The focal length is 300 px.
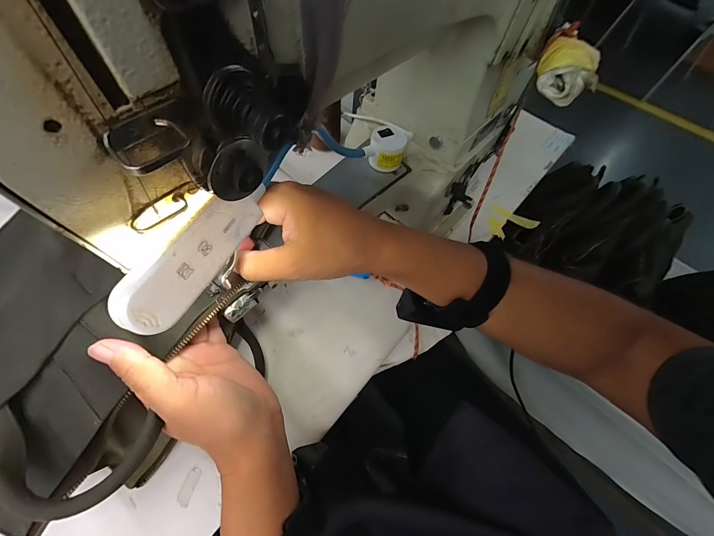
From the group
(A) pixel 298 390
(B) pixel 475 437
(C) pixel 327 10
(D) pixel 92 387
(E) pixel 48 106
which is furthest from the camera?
(B) pixel 475 437

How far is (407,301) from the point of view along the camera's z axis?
12.37 inches

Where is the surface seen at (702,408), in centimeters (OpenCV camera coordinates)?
(22.8, 9.3, 19.8)

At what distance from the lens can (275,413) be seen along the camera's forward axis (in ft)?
0.78

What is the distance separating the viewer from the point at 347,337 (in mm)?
373

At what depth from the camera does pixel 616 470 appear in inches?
27.37

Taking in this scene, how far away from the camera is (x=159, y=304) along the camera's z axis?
121 mm

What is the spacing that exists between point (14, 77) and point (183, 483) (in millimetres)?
352

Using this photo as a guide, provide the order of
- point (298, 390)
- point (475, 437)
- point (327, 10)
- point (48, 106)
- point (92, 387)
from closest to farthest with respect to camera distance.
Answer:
1. point (48, 106)
2. point (327, 10)
3. point (92, 387)
4. point (298, 390)
5. point (475, 437)

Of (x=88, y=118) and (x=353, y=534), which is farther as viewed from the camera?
(x=353, y=534)

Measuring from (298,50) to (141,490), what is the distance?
390 millimetres

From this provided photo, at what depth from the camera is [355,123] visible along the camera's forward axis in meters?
0.37

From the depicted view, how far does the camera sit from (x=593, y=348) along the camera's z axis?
250mm

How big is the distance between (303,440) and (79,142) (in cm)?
31.4

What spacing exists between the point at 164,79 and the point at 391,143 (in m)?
0.24

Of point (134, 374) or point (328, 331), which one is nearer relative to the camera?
point (134, 374)

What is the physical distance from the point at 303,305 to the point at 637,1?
8.599 ft

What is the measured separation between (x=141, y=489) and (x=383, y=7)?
43.1 centimetres

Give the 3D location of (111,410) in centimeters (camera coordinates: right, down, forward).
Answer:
(-17.0, 9.9, 20.8)

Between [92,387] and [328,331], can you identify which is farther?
[328,331]

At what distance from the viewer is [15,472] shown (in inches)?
7.49

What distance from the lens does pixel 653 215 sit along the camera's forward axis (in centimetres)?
47.3

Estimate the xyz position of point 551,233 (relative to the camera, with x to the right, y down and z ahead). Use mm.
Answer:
(321, -57, 496)
